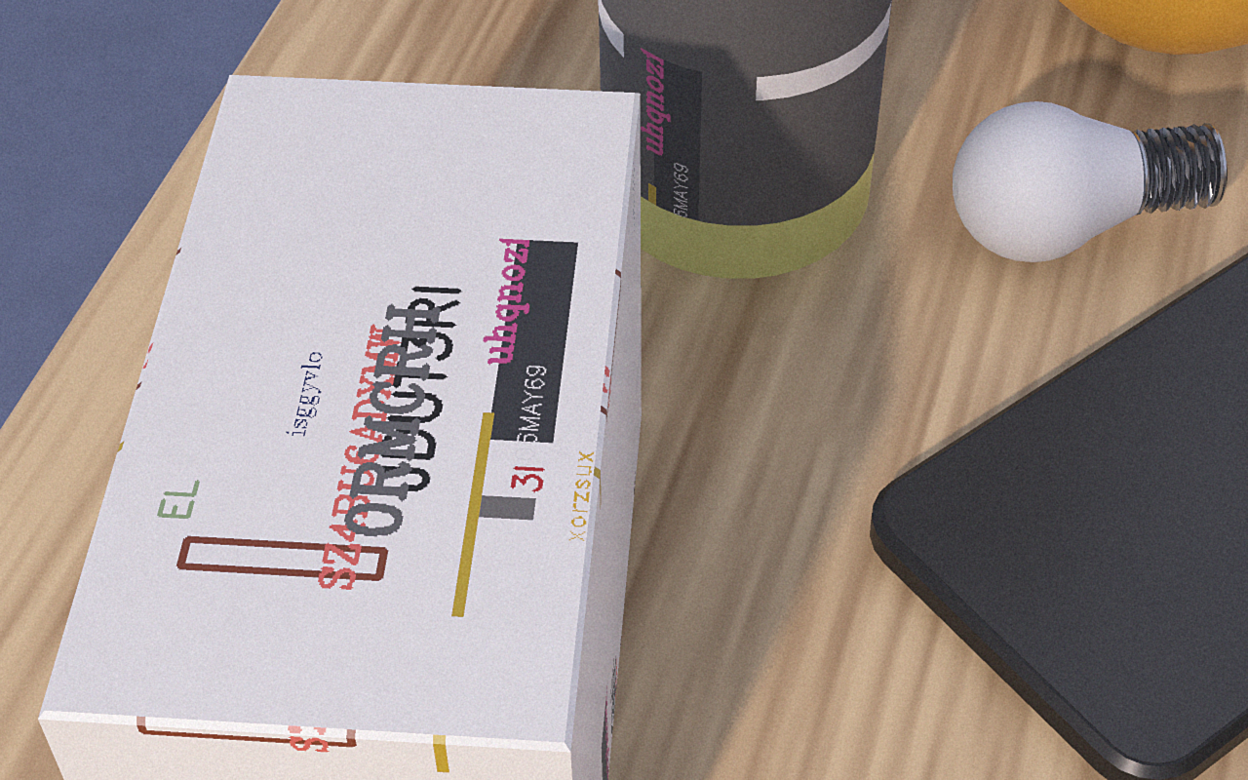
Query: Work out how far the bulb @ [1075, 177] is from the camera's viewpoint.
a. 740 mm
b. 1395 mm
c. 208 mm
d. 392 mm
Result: d
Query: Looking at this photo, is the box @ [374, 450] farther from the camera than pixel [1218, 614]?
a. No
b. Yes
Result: a
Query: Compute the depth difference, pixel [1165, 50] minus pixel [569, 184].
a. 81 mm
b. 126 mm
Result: b
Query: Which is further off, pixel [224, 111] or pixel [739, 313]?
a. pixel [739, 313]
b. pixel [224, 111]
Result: a
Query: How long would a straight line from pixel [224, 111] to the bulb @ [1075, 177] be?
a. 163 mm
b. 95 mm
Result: a
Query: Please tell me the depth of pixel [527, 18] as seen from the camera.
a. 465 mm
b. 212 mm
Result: a
